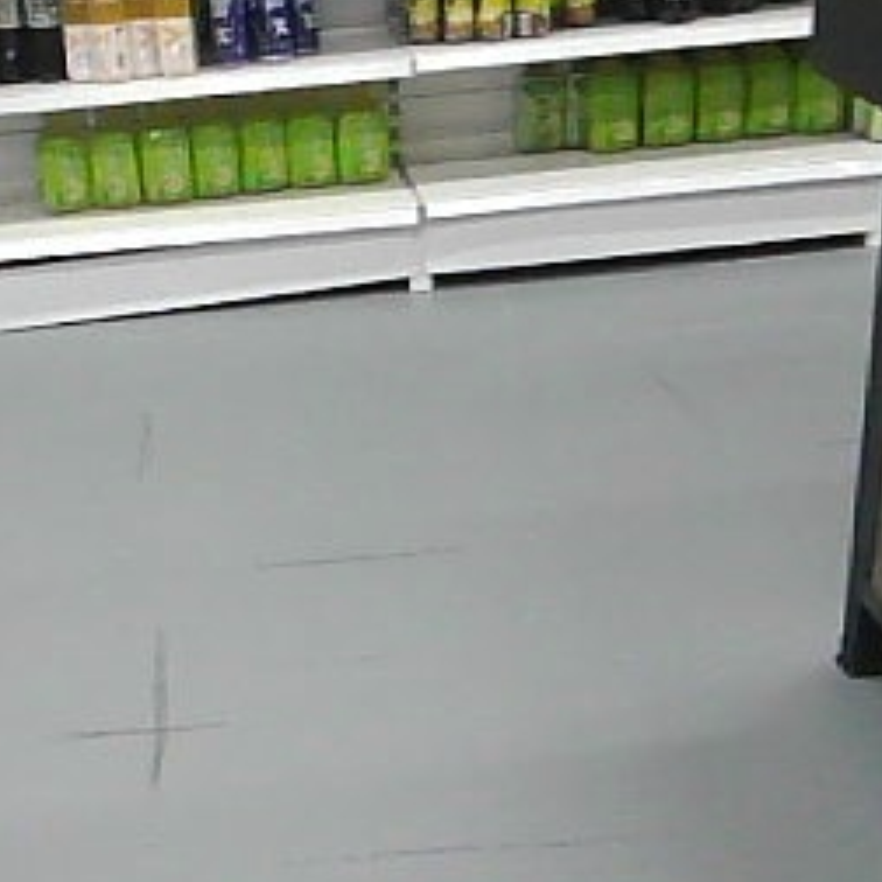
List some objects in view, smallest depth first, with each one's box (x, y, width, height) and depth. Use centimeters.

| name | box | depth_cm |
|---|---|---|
| white store shelf | [406, 7, 406, 70] | 327.6 |
| green bottle | [38, 126, 53, 88] | 343.1 |
| green bottle | [336, 91, 56, 95] | 344.2 |
| green bottle | [189, 108, 53, 92] | 344.6 |
| green bottle | [136, 116, 56, 87] | 345.1 |
| green bottle | [696, 49, 50, 95] | 345.5 |
| green bottle | [746, 46, 48, 90] | 345.6 |
| green bottle | [640, 52, 56, 95] | 346.4 |
| green bottle | [284, 108, 56, 81] | 347.6 |
| green bottle | [238, 112, 52, 80] | 347.8 |

